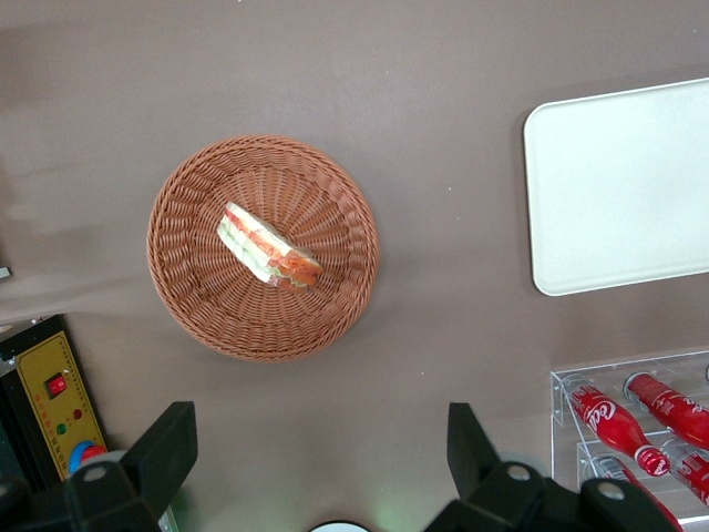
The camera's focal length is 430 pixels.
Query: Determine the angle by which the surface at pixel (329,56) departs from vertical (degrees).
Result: 90
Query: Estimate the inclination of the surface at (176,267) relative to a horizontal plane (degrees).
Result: 58
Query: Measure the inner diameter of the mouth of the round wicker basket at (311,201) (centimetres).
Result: 27.4
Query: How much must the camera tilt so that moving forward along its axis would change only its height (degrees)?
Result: 12
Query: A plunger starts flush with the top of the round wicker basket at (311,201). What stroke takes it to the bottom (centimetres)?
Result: 4.5
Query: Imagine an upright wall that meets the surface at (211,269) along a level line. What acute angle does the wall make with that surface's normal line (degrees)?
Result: 2
